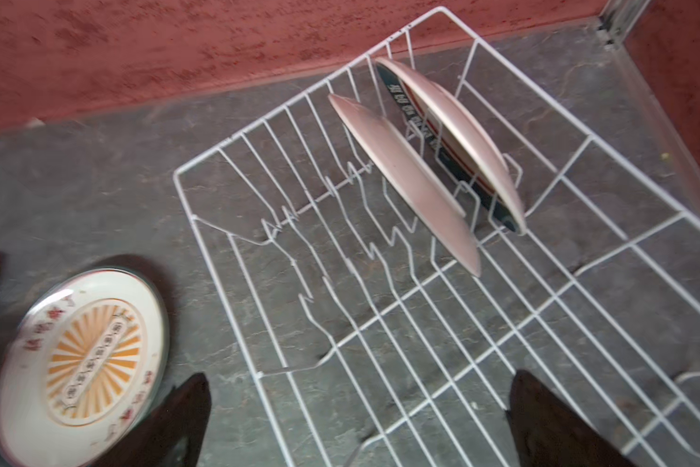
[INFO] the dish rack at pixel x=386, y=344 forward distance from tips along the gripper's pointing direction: 17 centimetres
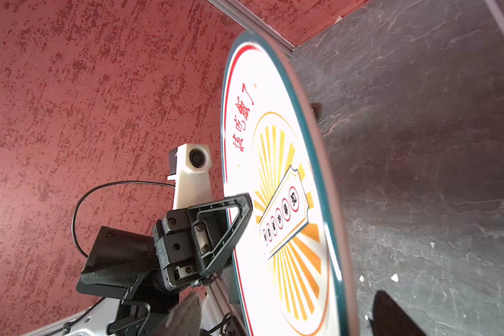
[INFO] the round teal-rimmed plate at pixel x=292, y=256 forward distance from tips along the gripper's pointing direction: 3 centimetres
